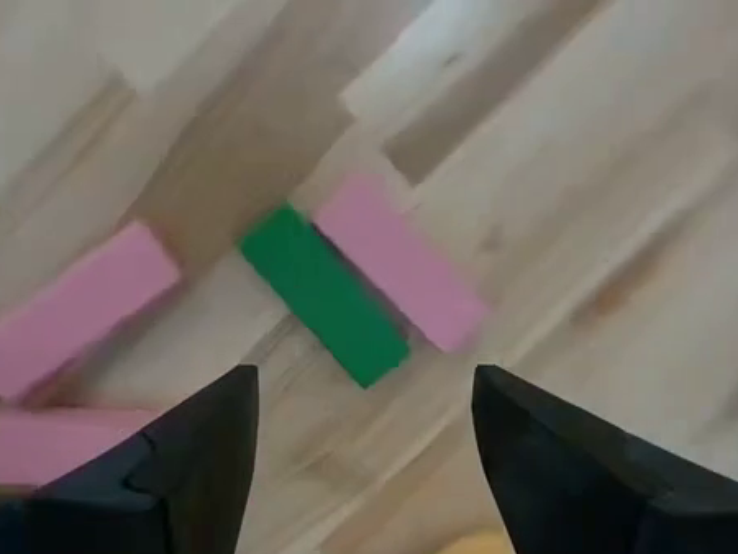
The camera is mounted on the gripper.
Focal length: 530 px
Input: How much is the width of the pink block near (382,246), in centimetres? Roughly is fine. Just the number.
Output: 3
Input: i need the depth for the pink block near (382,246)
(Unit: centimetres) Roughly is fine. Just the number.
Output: 21
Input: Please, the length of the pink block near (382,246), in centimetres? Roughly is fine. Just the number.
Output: 8
